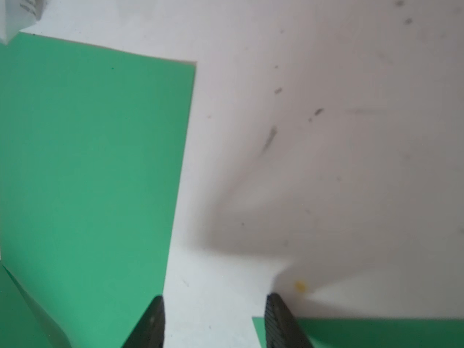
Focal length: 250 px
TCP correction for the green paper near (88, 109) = 7.4 cm to the left, then 5.1 cm up
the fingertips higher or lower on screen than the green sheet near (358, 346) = higher
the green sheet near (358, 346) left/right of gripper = right
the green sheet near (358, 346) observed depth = 8.4 cm
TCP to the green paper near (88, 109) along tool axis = 7.7 cm
